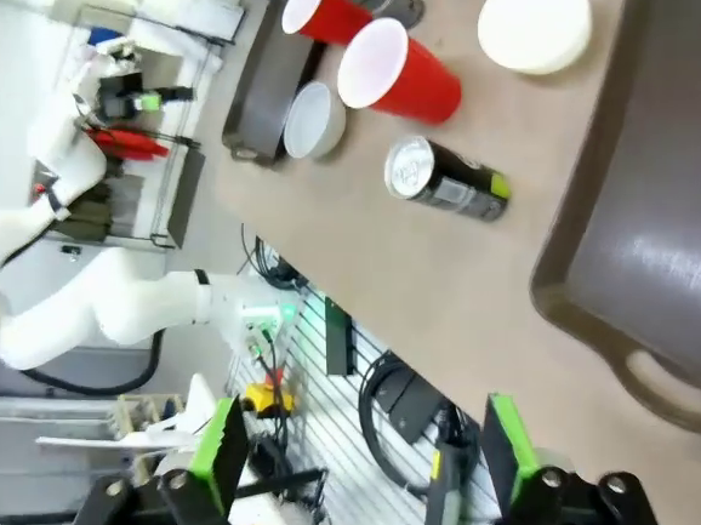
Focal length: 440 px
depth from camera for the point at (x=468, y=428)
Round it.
55 centimeters.
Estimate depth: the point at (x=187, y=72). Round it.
366 centimeters.
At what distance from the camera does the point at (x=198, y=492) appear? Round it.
8 centimeters.
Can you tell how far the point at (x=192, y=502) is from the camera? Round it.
8 centimeters.
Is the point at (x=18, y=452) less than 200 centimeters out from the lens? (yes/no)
No.
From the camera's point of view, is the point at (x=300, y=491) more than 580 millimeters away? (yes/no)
Yes.
